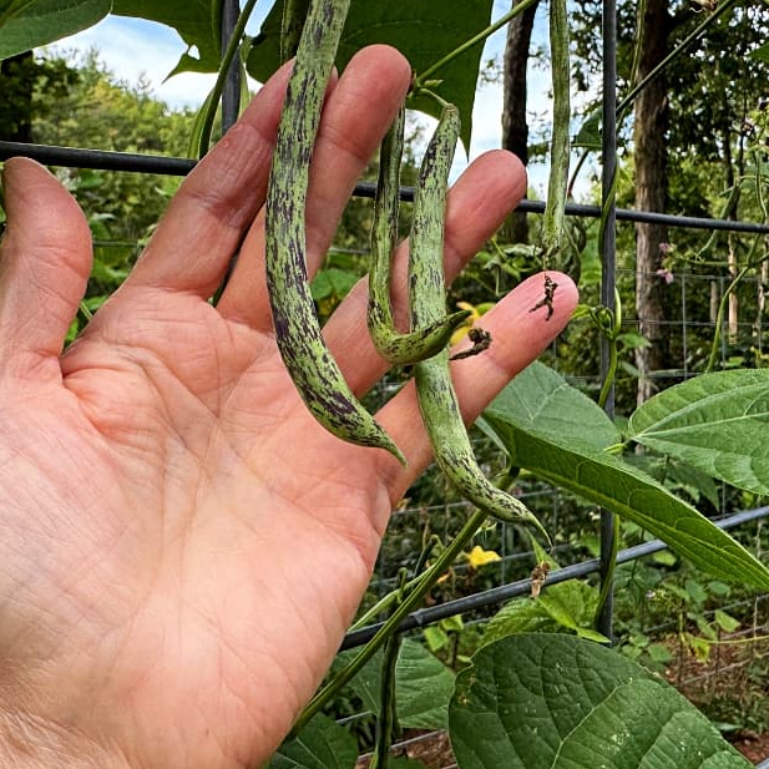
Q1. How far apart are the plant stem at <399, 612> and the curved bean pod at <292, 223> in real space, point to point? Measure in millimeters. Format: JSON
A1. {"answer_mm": 162}

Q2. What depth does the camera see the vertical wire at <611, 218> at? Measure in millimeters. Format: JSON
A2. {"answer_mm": 541}

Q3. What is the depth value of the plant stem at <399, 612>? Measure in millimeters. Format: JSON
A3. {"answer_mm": 415}

